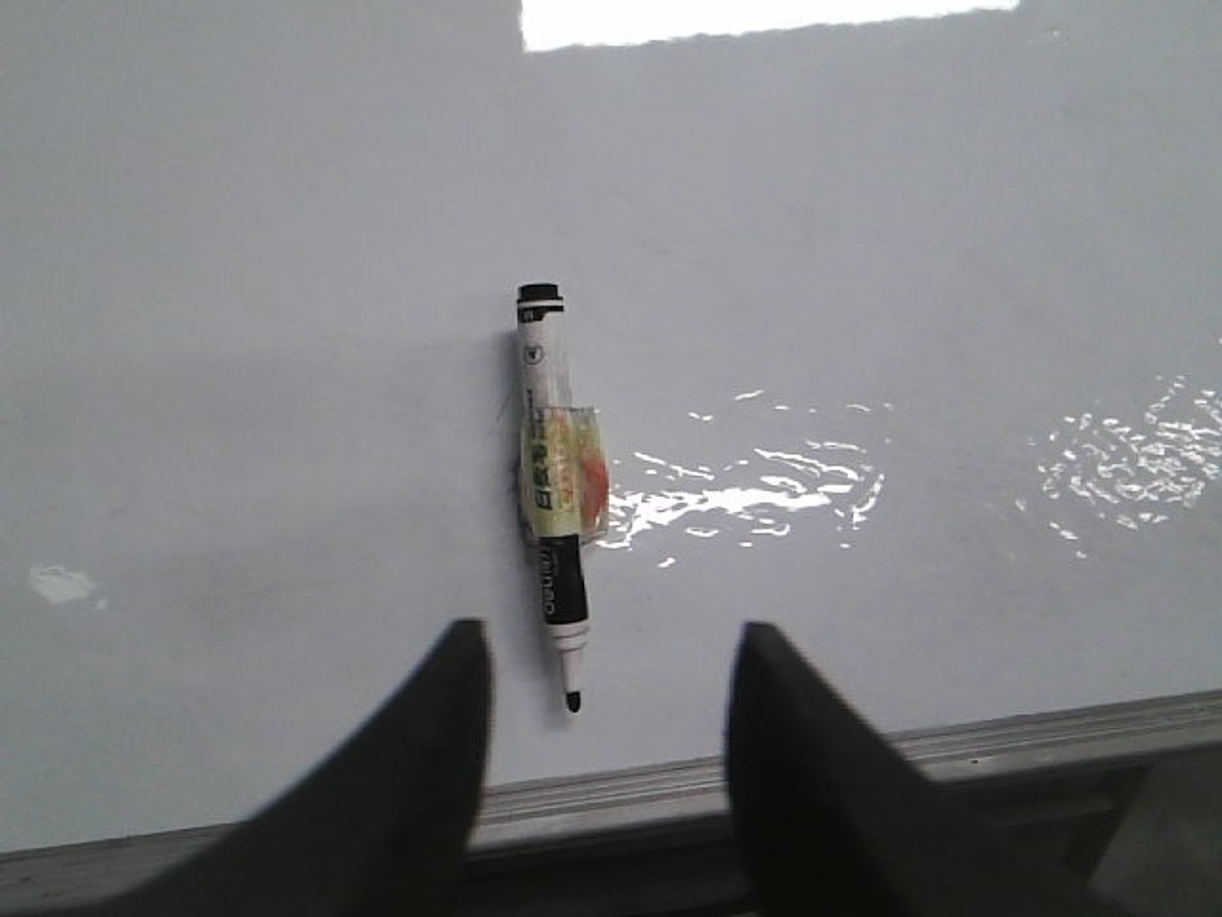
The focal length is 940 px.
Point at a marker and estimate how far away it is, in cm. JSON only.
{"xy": [554, 507], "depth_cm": 29.5}
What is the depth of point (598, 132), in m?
0.325
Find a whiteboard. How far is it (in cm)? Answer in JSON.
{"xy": [888, 272], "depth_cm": 33.6}
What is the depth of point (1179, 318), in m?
0.348
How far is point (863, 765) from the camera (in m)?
0.085
